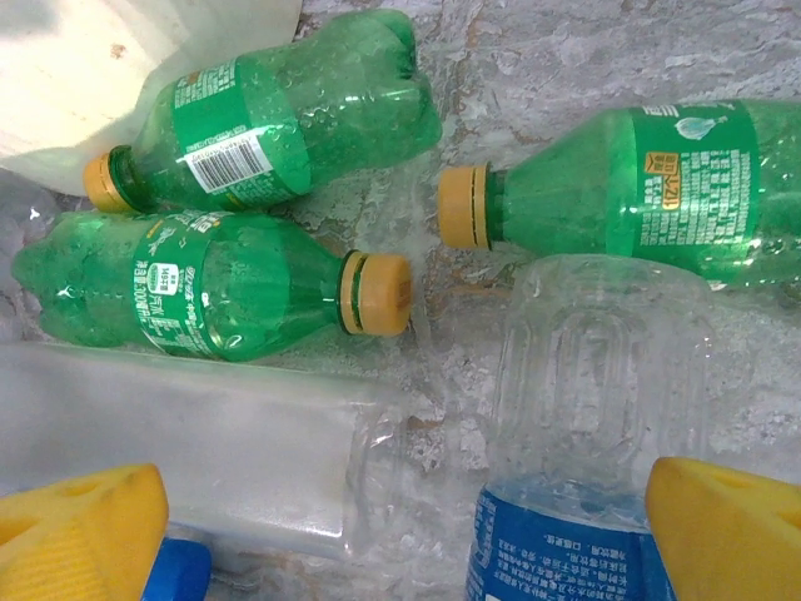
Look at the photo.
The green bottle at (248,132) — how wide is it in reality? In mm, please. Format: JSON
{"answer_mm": 57}
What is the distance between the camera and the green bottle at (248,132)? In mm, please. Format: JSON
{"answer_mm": 186}
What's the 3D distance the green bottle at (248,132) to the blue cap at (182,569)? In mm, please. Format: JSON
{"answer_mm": 167}
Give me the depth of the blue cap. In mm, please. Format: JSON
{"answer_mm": 182}
